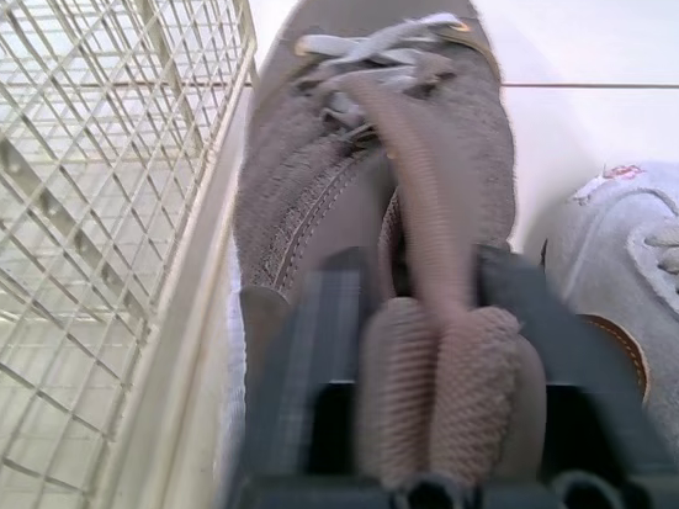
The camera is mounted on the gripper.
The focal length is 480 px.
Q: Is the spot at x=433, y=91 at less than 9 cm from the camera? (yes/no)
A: No.
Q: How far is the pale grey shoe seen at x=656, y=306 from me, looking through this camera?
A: Roughly 12.5 cm.
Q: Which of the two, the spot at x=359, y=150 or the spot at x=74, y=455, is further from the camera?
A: The spot at x=74, y=455.
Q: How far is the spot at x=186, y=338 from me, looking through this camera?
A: Roughly 15.9 cm.
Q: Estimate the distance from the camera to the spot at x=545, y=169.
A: Roughly 19.0 cm.
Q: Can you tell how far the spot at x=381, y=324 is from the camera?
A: Roughly 6.7 cm.
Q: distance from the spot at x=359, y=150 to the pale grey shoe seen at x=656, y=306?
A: Roughly 9.0 cm.
